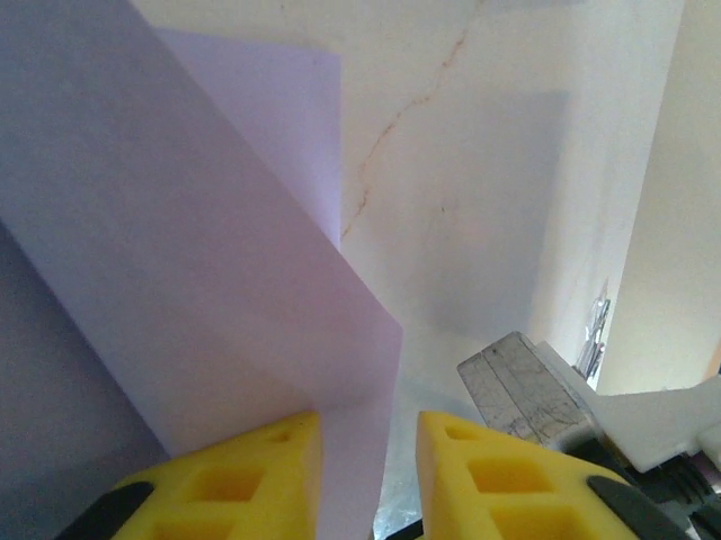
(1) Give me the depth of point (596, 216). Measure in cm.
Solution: 36.5cm
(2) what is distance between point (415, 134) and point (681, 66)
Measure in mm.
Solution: 588mm
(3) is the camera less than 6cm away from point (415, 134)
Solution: no
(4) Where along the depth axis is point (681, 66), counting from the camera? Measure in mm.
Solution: 532mm
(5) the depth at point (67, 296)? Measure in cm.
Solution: 6.4cm
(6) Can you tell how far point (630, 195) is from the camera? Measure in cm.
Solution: 48.6cm
